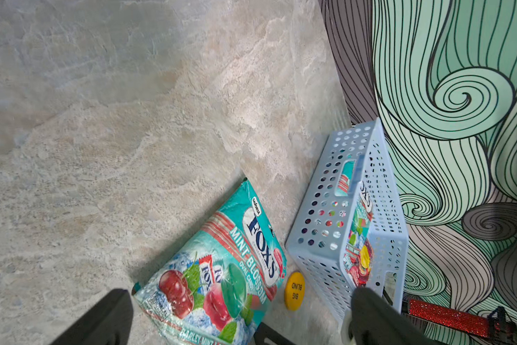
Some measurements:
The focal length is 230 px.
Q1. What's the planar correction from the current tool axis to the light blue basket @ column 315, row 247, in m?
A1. right 0.094, down 0.130

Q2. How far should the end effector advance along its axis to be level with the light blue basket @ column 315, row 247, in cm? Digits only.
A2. 15.7

